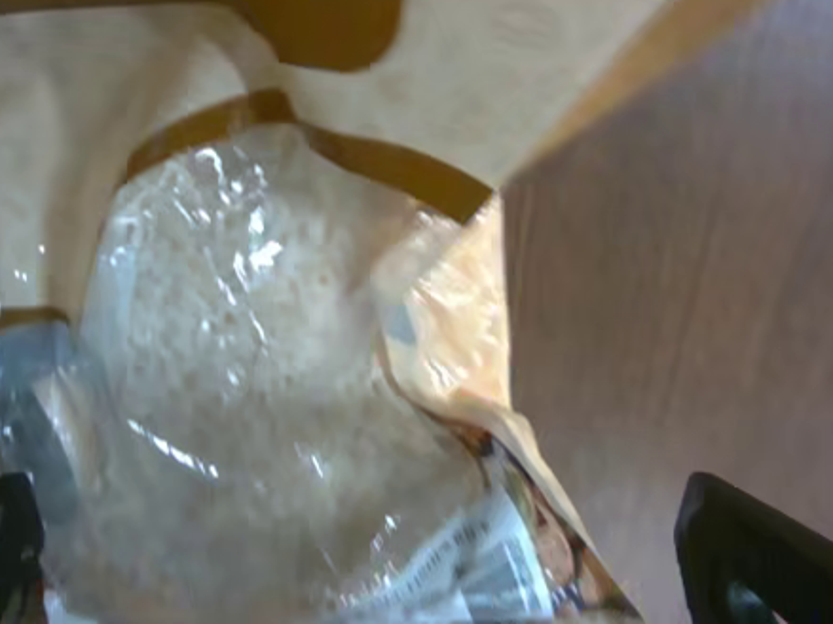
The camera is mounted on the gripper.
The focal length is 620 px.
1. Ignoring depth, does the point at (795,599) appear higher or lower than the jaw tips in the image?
The point at (795,599) is lower in the image.
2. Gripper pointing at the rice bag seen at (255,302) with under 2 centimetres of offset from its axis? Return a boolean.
false
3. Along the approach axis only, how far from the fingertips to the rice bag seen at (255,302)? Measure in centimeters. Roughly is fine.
Close to 2 centimetres.
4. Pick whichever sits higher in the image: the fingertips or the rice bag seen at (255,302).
The rice bag seen at (255,302) is higher in the image.
